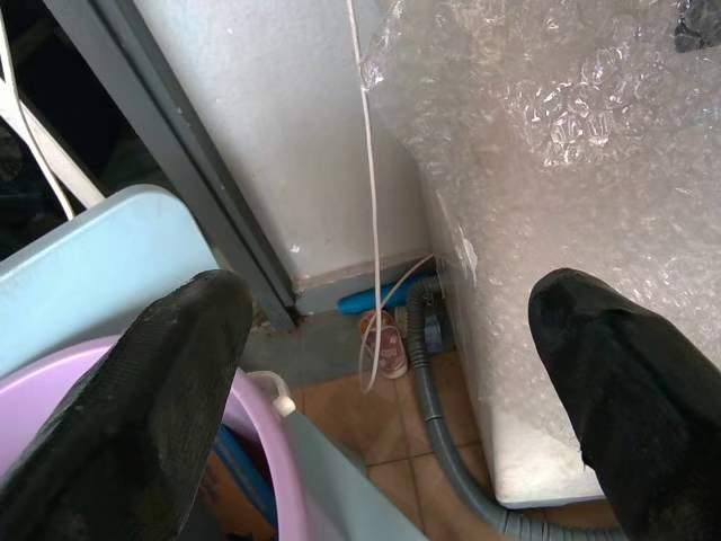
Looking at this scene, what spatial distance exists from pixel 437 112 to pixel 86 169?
94.2 centimetres

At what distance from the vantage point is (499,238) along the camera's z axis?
235 millimetres

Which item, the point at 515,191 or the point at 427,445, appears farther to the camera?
the point at 427,445

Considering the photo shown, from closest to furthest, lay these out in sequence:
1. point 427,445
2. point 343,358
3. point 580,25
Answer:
1. point 580,25
2. point 427,445
3. point 343,358

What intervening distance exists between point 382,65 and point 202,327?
146 millimetres

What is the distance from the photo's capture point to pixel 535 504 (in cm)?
71.8

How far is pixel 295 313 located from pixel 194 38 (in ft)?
1.978

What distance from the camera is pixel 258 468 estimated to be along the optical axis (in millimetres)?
363

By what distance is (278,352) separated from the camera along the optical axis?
3.450 feet

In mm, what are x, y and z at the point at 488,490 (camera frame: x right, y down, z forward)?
(214, 383, 778)

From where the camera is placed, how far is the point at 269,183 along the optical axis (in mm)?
867

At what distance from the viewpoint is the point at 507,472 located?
1.898 ft

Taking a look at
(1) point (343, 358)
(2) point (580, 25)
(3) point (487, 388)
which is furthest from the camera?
(1) point (343, 358)

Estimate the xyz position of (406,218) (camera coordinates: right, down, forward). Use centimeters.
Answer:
(8.8, -9.9, 93.5)

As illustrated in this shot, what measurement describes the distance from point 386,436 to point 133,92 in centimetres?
73.0

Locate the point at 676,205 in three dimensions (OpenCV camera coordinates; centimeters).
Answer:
(13.2, -2.6, 19.1)

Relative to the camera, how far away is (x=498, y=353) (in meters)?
0.308

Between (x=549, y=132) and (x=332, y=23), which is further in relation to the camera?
(x=332, y=23)

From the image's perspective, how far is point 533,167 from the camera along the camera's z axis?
0.191m

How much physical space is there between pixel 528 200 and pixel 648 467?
156mm

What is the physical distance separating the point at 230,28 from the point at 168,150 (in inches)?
8.27

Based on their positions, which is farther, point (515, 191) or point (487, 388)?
point (487, 388)

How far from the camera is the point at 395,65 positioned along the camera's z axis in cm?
18.4
